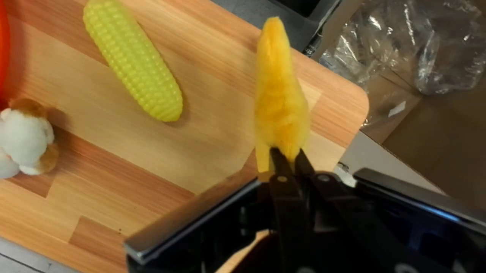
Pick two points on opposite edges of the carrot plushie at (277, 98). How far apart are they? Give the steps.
True size ≈ 3.1 cm
Edge pixels: (254, 98), (306, 98)
Size in pixels = 306 - 254 = 52 px
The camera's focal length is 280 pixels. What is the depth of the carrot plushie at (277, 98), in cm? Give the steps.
Distance from the camera = focal length · true size / size in pixels = 280 · 3.1 / 52 = 16.7 cm
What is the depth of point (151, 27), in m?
0.201
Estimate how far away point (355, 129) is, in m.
0.218
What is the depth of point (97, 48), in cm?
20.3
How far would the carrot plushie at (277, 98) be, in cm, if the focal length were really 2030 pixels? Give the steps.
Distance from the camera = focal length · true size / size in pixels = 2030 · 3.1 / 52 = 121.0 cm
